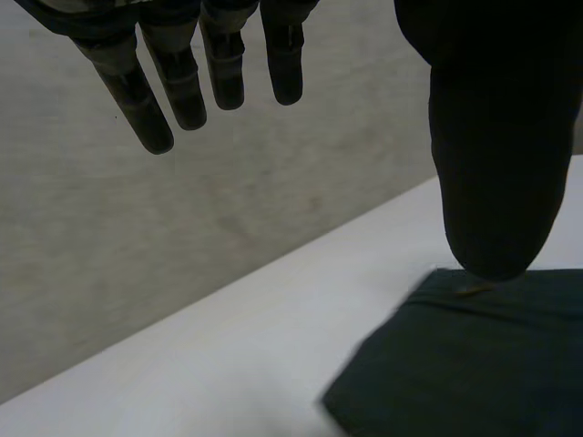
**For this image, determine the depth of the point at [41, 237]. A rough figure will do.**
Around 544 mm.

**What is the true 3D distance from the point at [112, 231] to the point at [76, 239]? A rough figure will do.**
Looks like 53 mm.

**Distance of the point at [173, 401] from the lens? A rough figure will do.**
Somewhere near 400 mm.

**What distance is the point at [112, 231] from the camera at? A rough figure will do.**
Approximately 588 mm.

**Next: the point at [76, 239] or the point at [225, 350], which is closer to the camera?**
The point at [225, 350] is closer to the camera.

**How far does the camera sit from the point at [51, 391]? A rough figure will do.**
Somewhere near 518 mm.

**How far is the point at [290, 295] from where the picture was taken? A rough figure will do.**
Its depth is about 560 mm.

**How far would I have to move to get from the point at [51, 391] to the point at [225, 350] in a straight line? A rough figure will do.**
Approximately 280 mm.

